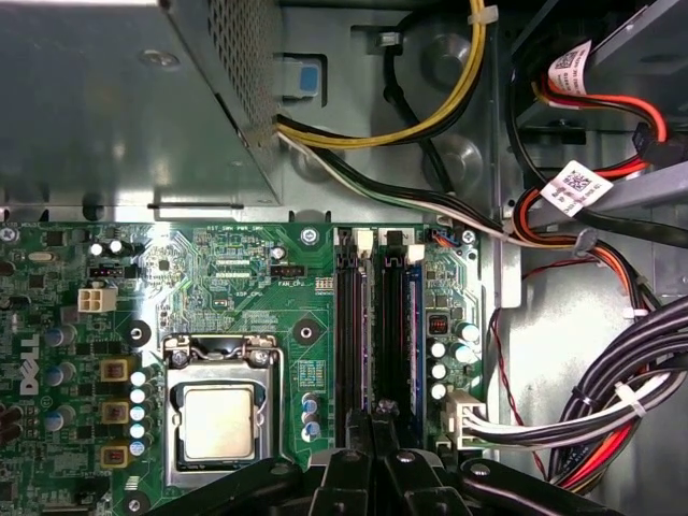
Measured from the camera, pixel column 60, row 448 is 18 cm away.
The estimated depth of pixel column 79, row 56 from the camera is 6 cm.
The photo places the bare processor @ column 217, row 423 at a depth of 18 cm.
As the crow flies, the bare processor @ column 217, row 423 to pixel column 640, row 61 is 21 cm.
Along the optical axis, pixel column 287, row 391 is offset behind pixel column 354, row 495 by 10 cm.
When pixel column 635, row 500 and pixel column 70, row 146 are compared by distance to the camera, the closer is pixel column 70, row 146.
